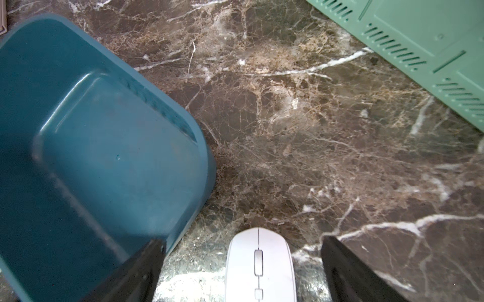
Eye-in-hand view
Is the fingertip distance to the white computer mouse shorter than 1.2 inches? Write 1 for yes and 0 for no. 0
